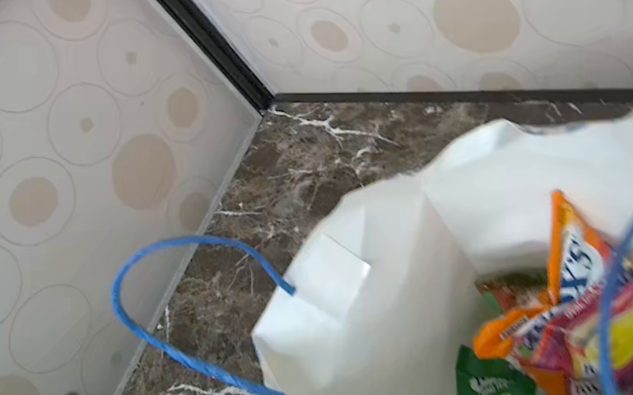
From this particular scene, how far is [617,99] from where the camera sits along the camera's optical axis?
600 mm

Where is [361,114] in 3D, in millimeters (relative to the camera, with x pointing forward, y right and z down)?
(801, 69, -117)

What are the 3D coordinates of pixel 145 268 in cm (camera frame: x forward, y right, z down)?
(85.6, -25.0, 9.1)

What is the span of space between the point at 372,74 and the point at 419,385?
0.466 metres

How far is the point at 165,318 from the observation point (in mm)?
803

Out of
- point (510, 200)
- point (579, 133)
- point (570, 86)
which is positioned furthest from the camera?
point (570, 86)

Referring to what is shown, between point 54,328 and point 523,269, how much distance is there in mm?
595

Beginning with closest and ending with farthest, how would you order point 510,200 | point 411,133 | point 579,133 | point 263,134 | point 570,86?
point 579,133, point 510,200, point 570,86, point 411,133, point 263,134

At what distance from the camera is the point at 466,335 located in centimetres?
51.4

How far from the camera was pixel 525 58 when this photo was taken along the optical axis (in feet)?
2.131

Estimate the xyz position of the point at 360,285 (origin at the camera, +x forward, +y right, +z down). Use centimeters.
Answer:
(37.8, 3.1, 5.2)

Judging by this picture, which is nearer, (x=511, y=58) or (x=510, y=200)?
(x=510, y=200)

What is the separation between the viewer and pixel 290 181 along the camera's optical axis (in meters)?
0.811

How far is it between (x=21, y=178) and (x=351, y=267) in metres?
0.516

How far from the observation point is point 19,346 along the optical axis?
2.404 feet

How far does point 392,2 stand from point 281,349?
1.490 feet

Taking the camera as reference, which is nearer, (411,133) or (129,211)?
(411,133)

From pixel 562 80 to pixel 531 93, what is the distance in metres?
0.039

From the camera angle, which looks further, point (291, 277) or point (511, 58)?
point (511, 58)

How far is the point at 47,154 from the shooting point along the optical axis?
0.725 metres

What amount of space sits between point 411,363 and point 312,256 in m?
0.136

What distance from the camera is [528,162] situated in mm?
367

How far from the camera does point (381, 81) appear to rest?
2.651 feet
